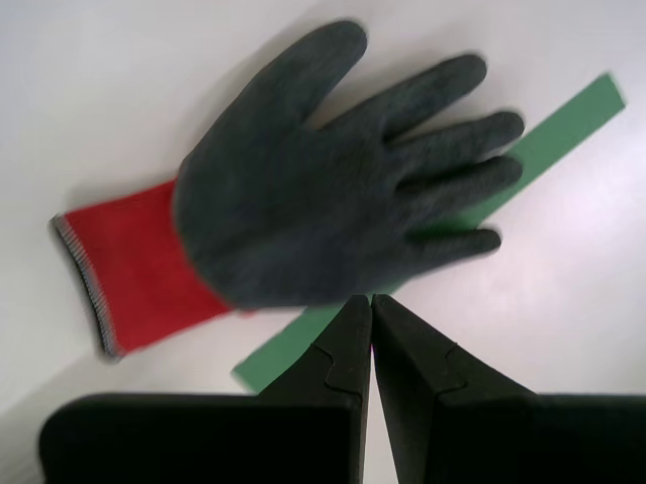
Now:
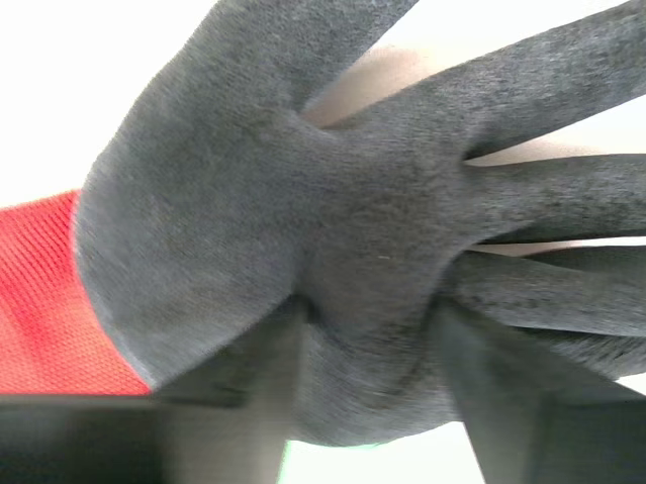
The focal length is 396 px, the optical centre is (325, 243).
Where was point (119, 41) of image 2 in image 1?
[191, 101]
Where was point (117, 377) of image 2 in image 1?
[200, 299]
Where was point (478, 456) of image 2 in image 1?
on the gripper
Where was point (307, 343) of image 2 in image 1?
[318, 243]
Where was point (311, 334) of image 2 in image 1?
[320, 239]
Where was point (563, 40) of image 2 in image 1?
[413, 82]
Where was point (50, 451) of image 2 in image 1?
on the gripper
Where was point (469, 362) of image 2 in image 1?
on the gripper
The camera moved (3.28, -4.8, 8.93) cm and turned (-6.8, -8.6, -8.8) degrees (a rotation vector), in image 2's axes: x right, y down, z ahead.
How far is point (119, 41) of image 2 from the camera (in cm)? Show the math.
Same point in image 1: (191, 101)
Lens distortion: small
Without the rotation = (191, 101) rotated by (6.8, 8.6, 8.8) degrees = (276, 37)
Parallax in x = 276 - 119 = 157 px
Pixels from centre = 276 - 325 = -49 px
Depth = (focal length · move right - pixels from centre · move ahead) / parallax = (396 · 3.28 - (-49) · 8.93) / 157 = (1298.88 - (-437.57)) / 157 = 1736.45 / 157 = 11.1 cm
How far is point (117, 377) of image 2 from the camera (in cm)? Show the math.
Same point in image 1: (200, 299)
Lens distortion: small
Without the rotation = (200, 299) rotated by (6.8, 8.6, 8.8) degrees = (260, 236)
Parallax in x = 260 - 117 = 143 px
Pixels from centre = 260 - 325 = -65 px
Depth = (focal length · move right - pixels from centre · move ahead) / parallax = (396 · 3.28 - (-65) · 8.93) / 143 = (1298.88 - (-580.45)) / 143 = 1879.33 / 143 = 13.1 cm
